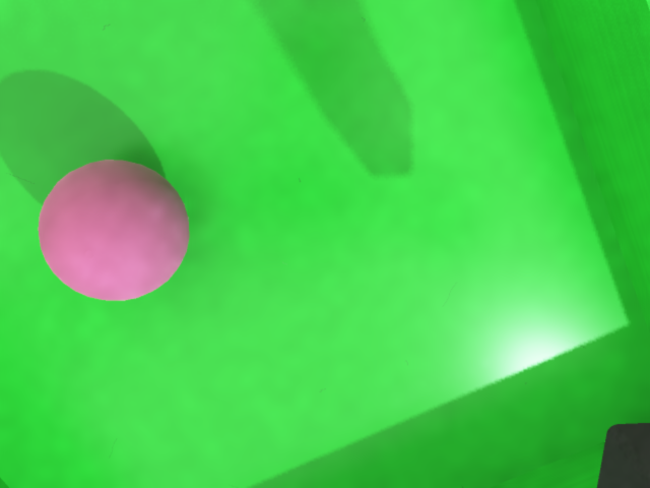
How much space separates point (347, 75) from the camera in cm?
12.3

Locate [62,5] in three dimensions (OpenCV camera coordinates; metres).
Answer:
(-0.057, -0.052, 0.117)

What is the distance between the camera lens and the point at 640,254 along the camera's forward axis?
0.419 feet

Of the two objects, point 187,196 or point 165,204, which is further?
point 187,196

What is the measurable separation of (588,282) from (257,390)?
9.4 centimetres

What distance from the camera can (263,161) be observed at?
12.9 centimetres

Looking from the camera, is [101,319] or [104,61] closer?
[104,61]

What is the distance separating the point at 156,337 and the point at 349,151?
71 millimetres

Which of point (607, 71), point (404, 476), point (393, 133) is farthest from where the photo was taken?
point (404, 476)

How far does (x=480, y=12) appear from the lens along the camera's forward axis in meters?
0.119

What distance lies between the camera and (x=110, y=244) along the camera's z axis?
0.103 metres

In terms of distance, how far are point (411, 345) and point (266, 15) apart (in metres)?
0.090

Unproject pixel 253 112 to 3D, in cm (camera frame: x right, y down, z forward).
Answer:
(-1.7, -3.1, 12.5)

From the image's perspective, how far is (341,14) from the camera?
118 millimetres

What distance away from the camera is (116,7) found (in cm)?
11.7

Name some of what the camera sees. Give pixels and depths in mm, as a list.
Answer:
- ball (114, 230): 103 mm
- tray (333, 242): 136 mm

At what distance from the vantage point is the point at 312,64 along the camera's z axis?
12.2 cm
